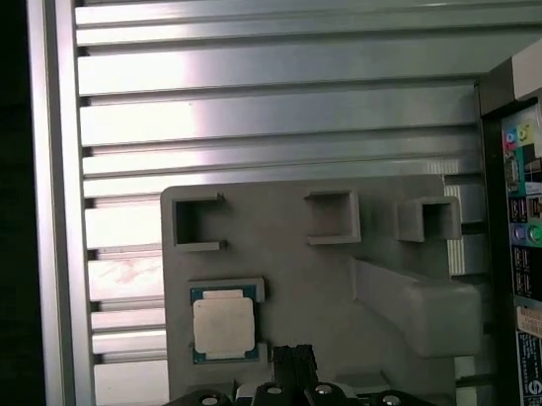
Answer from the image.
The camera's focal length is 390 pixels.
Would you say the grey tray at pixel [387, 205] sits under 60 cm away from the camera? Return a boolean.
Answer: true
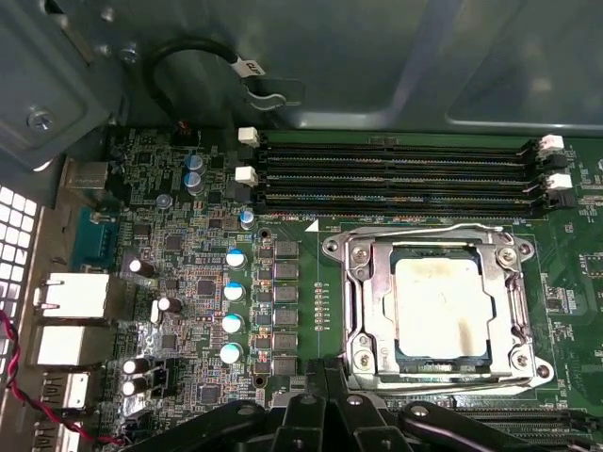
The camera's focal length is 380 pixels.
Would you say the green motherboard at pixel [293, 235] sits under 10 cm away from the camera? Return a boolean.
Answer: false
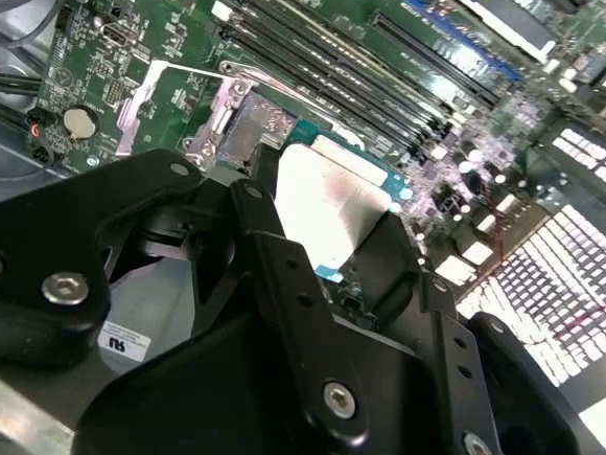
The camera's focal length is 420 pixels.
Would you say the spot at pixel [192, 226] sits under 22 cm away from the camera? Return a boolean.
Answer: true
